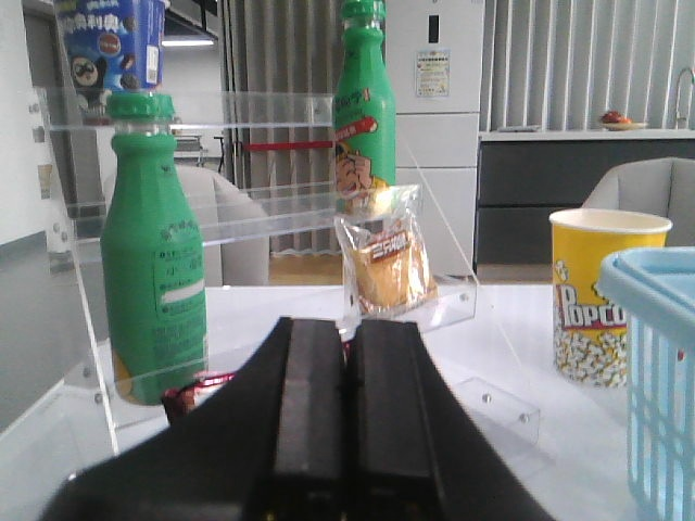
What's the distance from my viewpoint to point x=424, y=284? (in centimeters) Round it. Depth: 51 cm.
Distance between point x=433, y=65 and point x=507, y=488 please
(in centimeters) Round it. roughly 341 cm
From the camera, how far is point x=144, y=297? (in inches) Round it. Its depth is about 14 in.
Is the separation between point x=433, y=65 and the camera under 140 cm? no
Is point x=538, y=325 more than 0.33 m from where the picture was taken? yes
